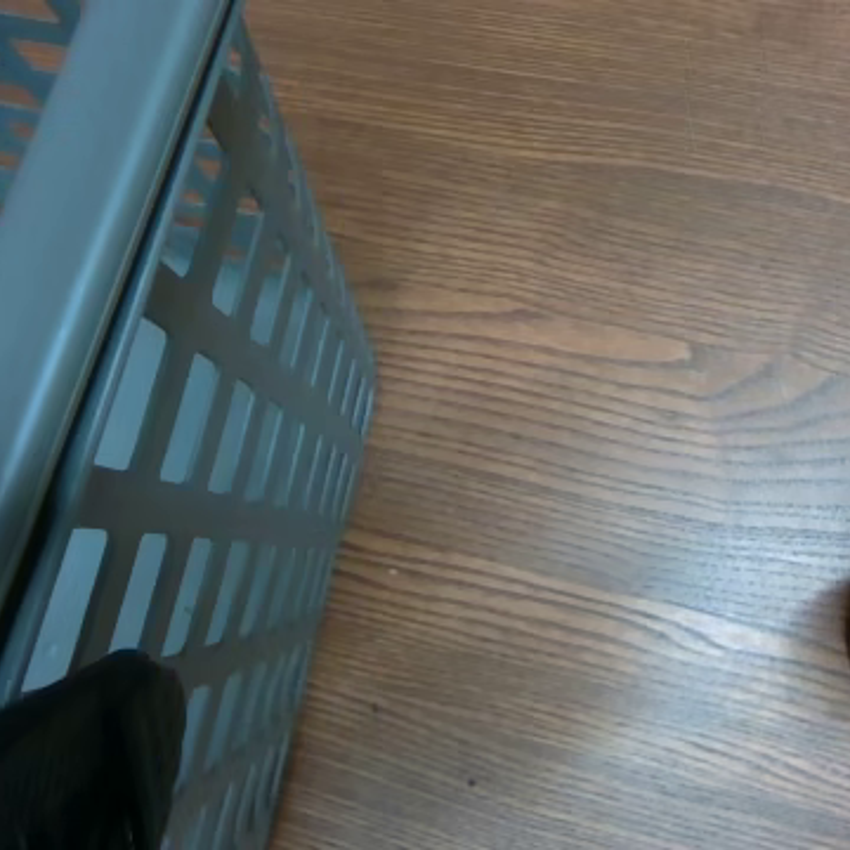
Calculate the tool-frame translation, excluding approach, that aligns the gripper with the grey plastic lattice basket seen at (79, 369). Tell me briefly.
I'd say 50 mm to the left and 40 mm up.

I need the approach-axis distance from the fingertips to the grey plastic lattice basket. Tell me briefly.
Something like 9 mm.

